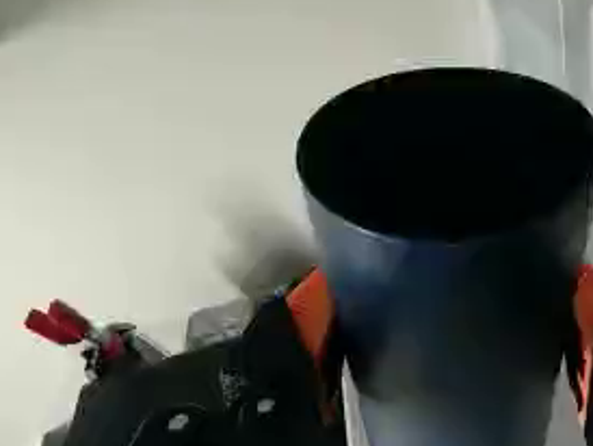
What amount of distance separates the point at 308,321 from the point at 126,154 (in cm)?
50.7

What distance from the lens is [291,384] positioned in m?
0.137

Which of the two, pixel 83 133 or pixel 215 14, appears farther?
pixel 83 133

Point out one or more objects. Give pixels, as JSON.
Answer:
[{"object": "dark blue cup", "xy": [464, 388]}]

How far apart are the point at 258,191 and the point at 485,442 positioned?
0.543 meters

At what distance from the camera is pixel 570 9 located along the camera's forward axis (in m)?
0.400

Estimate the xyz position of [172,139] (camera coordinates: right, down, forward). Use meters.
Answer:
(-0.126, -0.090, 0.603)

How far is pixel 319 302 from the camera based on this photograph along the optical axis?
0.161 m

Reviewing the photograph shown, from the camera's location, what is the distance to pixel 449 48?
1.672 ft

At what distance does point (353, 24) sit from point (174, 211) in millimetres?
325

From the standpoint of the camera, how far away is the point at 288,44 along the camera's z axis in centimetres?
51.3

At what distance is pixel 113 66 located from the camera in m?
0.536

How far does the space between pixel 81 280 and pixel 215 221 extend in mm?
203

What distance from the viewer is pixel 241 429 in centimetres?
12.7

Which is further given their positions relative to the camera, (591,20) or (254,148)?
(254,148)

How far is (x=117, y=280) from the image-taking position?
2.574 feet

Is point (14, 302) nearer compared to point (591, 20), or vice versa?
point (591, 20)

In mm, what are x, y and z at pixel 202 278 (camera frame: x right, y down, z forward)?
(-122, 74, 789)
